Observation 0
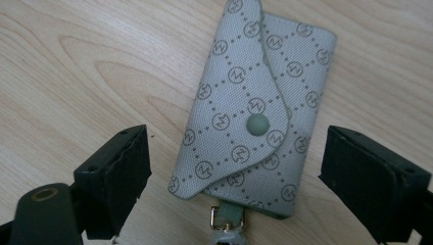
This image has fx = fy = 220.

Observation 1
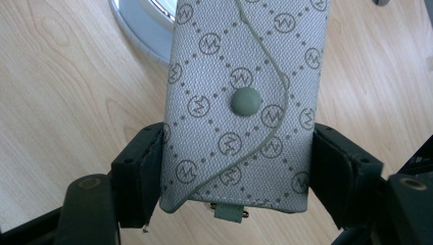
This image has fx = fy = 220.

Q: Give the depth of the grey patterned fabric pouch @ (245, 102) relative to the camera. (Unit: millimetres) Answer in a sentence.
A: It's about 78 millimeters away.
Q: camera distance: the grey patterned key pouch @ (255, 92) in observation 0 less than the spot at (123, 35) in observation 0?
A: Yes
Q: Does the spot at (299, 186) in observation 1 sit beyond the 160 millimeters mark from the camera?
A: No
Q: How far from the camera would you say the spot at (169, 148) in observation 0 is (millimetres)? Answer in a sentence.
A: It's about 129 millimeters away.
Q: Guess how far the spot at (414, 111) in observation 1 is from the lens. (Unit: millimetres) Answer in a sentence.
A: The spot at (414, 111) in observation 1 sits about 340 millimeters away.
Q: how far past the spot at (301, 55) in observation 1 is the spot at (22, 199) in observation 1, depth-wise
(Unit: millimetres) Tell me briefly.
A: 93 millimeters.
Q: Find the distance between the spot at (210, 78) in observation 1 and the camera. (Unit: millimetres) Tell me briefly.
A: Estimated at 80 millimeters.
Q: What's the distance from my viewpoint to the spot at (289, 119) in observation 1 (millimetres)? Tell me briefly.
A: Maybe 80 millimeters.
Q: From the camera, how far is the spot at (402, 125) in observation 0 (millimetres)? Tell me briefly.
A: Depth: 129 millimeters.
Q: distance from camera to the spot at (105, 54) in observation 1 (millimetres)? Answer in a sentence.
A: I'd estimate 190 millimeters.
